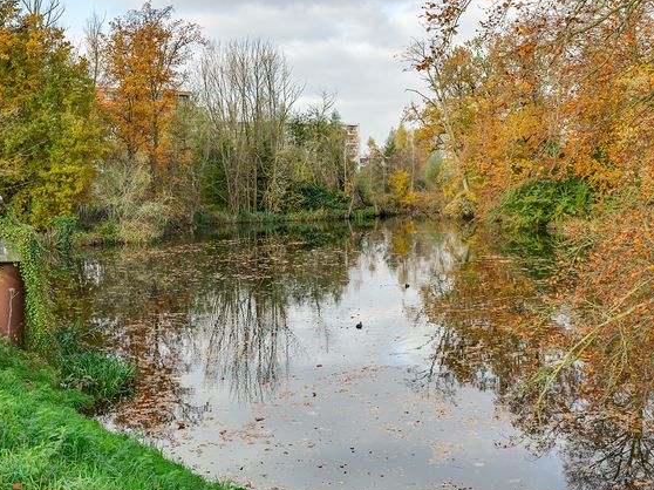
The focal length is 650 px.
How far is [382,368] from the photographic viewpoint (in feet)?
40.3

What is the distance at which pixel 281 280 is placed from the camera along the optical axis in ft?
71.7

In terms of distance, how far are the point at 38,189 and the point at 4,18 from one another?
19.0ft

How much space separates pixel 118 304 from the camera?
1803 cm

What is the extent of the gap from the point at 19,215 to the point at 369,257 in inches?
520

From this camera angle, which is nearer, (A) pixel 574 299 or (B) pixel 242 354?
(A) pixel 574 299

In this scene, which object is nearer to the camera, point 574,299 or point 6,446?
point 6,446

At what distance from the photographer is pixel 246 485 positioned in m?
7.58

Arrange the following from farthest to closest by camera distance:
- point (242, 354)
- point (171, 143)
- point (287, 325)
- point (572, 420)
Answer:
point (171, 143)
point (287, 325)
point (242, 354)
point (572, 420)

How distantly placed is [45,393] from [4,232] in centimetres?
273

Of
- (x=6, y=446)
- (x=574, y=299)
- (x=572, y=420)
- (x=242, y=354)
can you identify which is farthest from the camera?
(x=242, y=354)

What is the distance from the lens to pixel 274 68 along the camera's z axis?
43980 millimetres

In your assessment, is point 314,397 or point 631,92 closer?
point 631,92

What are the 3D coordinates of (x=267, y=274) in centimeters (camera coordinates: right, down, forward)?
(-195, 98, 2291)

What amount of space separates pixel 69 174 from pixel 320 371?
1566 cm

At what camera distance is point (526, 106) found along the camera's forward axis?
9.11 m

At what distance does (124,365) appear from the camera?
11750 millimetres

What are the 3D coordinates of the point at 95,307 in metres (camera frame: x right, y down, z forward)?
(-5.78, 1.53, 17.48)

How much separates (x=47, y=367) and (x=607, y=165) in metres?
13.6

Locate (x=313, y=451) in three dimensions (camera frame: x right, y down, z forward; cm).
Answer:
(-13, 265, 866)

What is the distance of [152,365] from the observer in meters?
12.5

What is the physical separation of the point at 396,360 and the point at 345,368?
1101 millimetres

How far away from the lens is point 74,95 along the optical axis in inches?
982
